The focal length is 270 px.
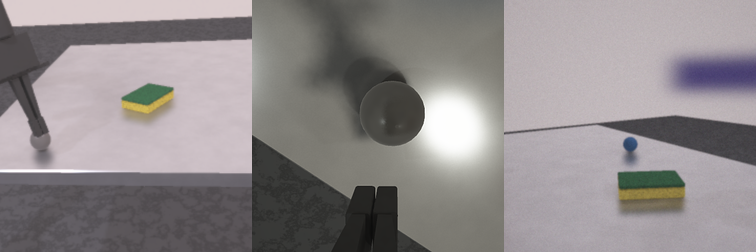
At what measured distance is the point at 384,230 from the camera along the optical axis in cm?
10.3

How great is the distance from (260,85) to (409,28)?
0.096 m

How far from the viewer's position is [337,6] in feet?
0.500

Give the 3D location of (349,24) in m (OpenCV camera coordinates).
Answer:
(-0.016, -0.059, 0.156)

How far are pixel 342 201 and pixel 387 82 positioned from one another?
84.9cm

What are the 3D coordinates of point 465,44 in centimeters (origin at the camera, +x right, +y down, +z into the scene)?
(5.5, -5.1, 16.5)

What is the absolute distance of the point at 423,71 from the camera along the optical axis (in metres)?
0.170

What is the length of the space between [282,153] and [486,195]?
0.528 ft

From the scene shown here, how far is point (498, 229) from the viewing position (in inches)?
9.07

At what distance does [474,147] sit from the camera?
0.195 meters

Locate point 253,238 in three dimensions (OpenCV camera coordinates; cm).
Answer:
(-43.4, 39.4, 97.1)

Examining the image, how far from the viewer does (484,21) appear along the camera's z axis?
0.161 meters

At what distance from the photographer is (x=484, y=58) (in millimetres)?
170

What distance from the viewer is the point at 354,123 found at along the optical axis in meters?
0.181

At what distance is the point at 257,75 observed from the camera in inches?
6.47
